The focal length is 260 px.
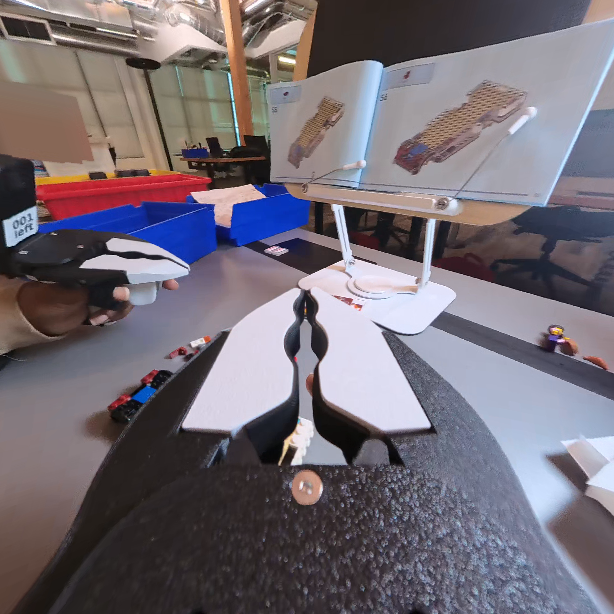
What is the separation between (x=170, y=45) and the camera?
4.481 m

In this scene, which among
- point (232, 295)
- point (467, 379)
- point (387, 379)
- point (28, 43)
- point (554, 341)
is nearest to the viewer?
point (387, 379)

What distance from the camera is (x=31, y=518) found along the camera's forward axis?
0.176 meters

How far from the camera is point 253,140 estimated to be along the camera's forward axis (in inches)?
142.80

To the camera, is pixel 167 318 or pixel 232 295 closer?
pixel 167 318

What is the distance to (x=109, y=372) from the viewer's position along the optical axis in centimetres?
29.1

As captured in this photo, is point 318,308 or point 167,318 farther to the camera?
point 167,318

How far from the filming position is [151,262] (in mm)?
270

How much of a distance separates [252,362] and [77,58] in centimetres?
815.9

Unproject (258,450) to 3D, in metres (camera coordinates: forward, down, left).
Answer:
(0.071, 0.039, 0.013)

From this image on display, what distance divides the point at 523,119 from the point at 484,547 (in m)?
0.304

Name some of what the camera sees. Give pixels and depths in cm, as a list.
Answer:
- red bin (126, 192): 68.7 cm
- book stand (382, 289): 41.9 cm
- minifigure (554, 337): 30.1 cm

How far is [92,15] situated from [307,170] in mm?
6761

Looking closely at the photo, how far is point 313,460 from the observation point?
205 mm

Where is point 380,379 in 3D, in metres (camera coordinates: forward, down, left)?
(0.077, 0.022, -0.022)

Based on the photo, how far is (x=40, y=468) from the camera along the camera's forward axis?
20.4 cm

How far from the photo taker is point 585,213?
1322 mm

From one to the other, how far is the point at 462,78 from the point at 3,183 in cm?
41.4
